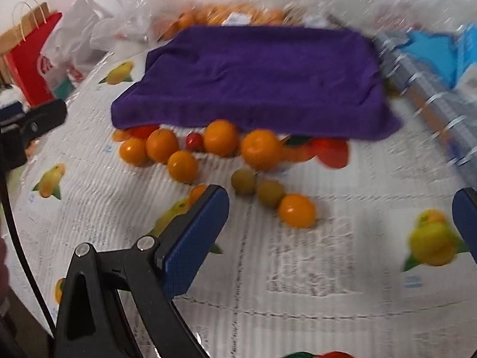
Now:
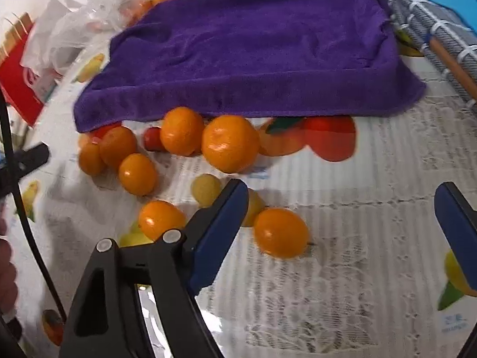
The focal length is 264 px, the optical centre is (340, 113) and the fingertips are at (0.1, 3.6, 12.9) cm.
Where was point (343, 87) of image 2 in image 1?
[342, 118]
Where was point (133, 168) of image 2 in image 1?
[179, 161]
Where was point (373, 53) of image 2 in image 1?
[364, 95]
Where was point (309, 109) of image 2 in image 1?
[318, 131]
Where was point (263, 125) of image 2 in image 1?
[283, 139]
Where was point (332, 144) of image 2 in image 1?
[332, 156]
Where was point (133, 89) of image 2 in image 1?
[173, 100]
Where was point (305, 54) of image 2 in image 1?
[314, 90]
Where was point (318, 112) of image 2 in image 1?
[324, 134]
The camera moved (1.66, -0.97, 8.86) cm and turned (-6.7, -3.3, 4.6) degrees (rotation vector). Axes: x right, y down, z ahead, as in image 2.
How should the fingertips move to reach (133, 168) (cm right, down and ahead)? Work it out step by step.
Same point in image 1: (179, 161)
Lens distortion: too large to triangulate
Depth ~ 15.3 cm
Right of the camera ~ -16.1 cm
Down from the camera ~ 4.3 cm
Offset = (right, down, depth) - fingertips = (-16.1, 4.3, 15.3) - (0.1, 3.6, 12.9) = (-16.2, 0.7, 2.4) cm
Is that point where the fingertips would close? no
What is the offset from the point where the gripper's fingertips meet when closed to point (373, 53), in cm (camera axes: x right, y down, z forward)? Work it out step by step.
Same point in image 1: (364, 95)
Lens distortion: small
With the camera's turn undone = (364, 95) rotated by (6.7, 3.3, -4.6) degrees = (377, 61)
Disparity in y = 61 - 53 = 8 px, too small to triangulate
Depth ~ 24.8 cm
Right of the camera = (x - centre x) * depth / focal length = (373 - 340) * 24.8 / 264 = 3.1 cm
Down from the camera = (y - centre y) * depth / focal length = (53 - 113) * 24.8 / 264 = -5.6 cm
Offset = (right, down, depth) - fingertips = (3.1, -5.6, 24.8) - (0.1, 3.6, 12.9) = (3.0, -9.2, 11.9) cm
Is that point where the fingertips would close? no
